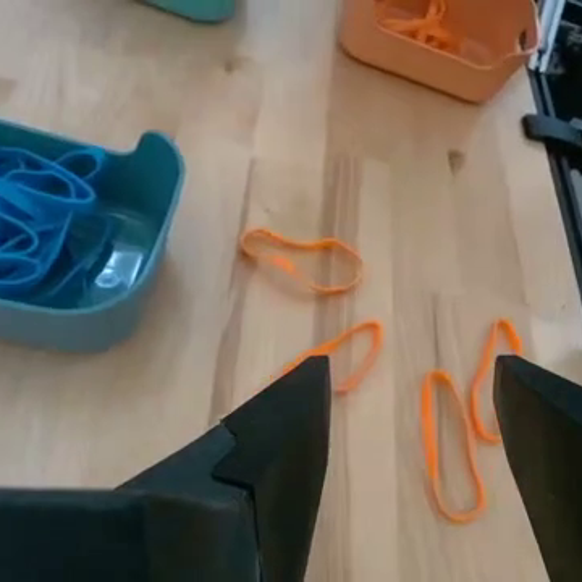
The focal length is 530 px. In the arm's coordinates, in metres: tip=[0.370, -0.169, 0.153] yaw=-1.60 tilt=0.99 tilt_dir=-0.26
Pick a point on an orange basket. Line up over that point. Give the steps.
Orange basket: at (477, 41)
Where the gripper would land: (271, 526)
Error right in the image ~ 0.138 m
Error up in the image ~ 0.409 m
Image right, in the arm's axes = (cos(yaw), sin(yaw)) = (cos(-1.60), sin(-1.60)) = (-0.029, -1.000)
Image up, in the arm's axes = (-sin(yaw), cos(yaw)) = (1.000, -0.029)
Move = error right * image right + error up * image up = 0.138 * (-0.029, -1.000) + 0.409 * (1.000, -0.029) = (0.405, -0.150) m
Target = tip + move = (0.370, -0.169) + (0.405, -0.150) = (0.775, -0.319) m
Length of the move = sqrt(0.405**2 + (-0.150)**2) = 0.432 m
Lined up before moving (within 0.02 m)? 0.432 >= 0.02, so no
